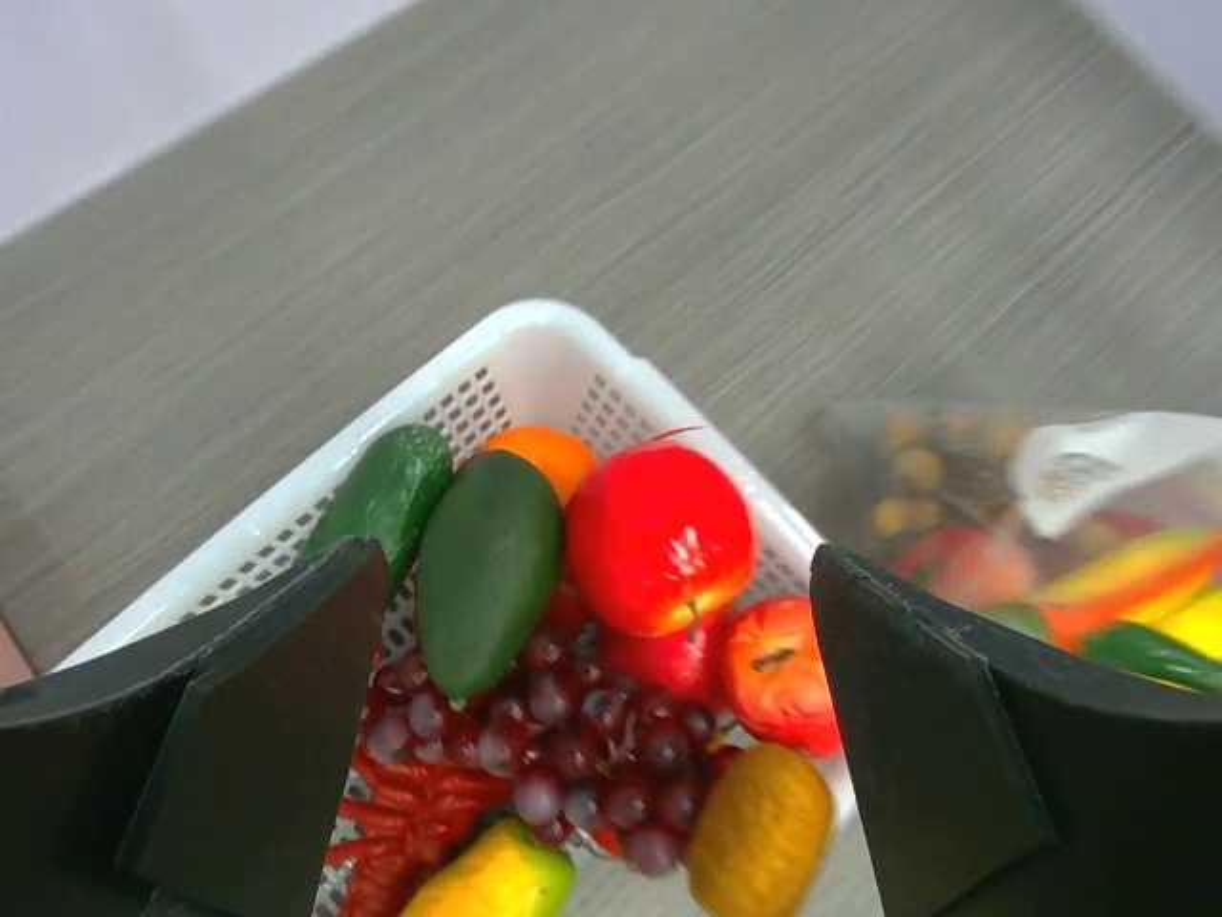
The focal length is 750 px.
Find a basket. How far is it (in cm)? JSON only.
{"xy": [537, 363], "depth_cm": 37.2}
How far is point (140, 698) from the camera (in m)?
0.07
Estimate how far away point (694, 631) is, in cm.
33.2
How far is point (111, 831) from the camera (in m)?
0.07
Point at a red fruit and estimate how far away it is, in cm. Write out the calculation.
Pixel: (659, 539)
Edges: (577, 585), (738, 489)
Size in the image = sqrt((738 - 577)^2 + (585 - 489)^2) = 187 px
True size ≈ 7.6 cm
Distance = focal length * true size / size in the image = 750 * 7.6 / 187 = 30.5 cm
